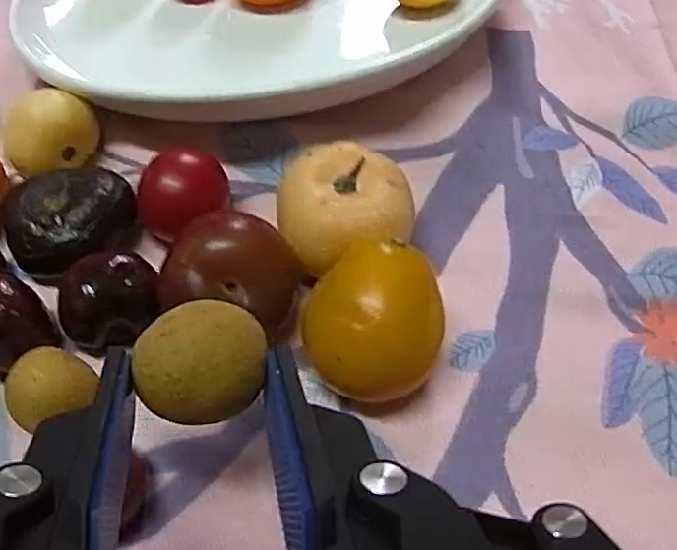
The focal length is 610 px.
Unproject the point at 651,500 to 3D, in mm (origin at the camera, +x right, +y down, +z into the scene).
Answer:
(89, 62, 143)

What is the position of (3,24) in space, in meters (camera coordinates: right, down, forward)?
(-0.201, -0.154, 0.307)

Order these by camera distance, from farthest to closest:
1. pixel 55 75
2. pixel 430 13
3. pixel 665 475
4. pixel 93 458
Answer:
pixel 430 13
pixel 55 75
pixel 665 475
pixel 93 458

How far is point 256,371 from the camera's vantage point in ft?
0.388

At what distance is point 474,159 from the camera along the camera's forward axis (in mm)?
223

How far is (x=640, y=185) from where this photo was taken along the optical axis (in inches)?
8.31

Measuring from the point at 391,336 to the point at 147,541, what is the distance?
81 millimetres

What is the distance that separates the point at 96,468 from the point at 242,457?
8.5cm

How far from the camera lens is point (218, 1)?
0.954 ft

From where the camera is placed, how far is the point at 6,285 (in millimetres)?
161

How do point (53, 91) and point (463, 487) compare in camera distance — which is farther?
point (53, 91)

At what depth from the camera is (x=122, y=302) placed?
169mm

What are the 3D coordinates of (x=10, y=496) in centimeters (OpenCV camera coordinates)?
(-4.1, 3.0, 6.7)

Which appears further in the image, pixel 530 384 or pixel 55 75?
pixel 55 75

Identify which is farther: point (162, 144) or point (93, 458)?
point (162, 144)

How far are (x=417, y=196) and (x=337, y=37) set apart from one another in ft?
0.329

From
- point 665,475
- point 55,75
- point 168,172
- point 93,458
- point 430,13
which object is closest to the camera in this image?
point 93,458

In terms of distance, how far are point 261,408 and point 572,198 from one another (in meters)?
0.131

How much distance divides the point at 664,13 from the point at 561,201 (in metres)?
0.170

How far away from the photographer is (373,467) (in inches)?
3.23

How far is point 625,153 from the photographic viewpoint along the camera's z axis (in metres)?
0.222

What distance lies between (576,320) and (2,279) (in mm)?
176

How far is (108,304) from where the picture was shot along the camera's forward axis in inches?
6.59
